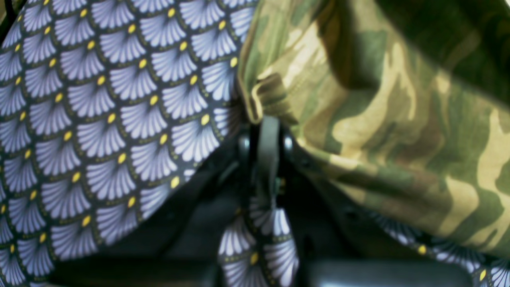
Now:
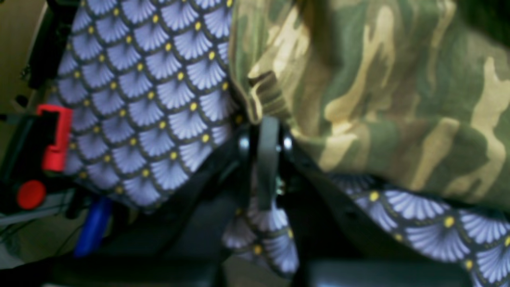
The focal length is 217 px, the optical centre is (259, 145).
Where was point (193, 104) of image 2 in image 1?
[88, 216]
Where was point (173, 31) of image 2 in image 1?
[80, 118]
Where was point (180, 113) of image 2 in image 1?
[69, 226]
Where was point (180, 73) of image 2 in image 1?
[78, 173]
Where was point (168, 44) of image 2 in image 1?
[71, 134]
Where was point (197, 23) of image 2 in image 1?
[112, 116]
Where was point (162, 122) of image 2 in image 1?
[43, 234]
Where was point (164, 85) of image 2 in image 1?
[55, 184]
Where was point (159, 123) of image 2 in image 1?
[39, 234]
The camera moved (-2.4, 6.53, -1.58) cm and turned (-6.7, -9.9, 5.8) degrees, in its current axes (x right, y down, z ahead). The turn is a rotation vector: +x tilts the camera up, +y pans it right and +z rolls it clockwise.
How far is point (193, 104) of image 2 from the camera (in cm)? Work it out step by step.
In image 1: (88, 216)
Lens distortion: small
Corrected for the turn = (88, 216) rotated by (6.7, 9.9, -5.8) degrees = (152, 196)
Parallax in y = 196 - 104 = 92 px
Pixels from centre = 196 - 145 = 51 px
Depth = (focal length * move down - pixels from centre * move ahead) / parallax = (217 * 6.53 - 51 * (-1.58)) / 92 = (1417.01 - (-80.58)) / 92 = 1497.59 / 92 = 16.3 cm
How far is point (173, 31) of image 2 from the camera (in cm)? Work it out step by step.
In image 1: (80, 118)
Lens distortion: small
Corrected for the turn = (80, 118) rotated by (6.7, 9.9, -5.8) degrees = (131, 111)
Parallax in y = 111 - 31 = 80 px
Pixels from centre = 111 - 145 = -34 px
Depth = (focal length * move down - pixels from centre * move ahead) / parallax = (217 * 6.53 - (-34) * (-1.58)) / 80 = (1417.01 - 53.72) / 80 = 1363.29 / 80 = 17.0 cm
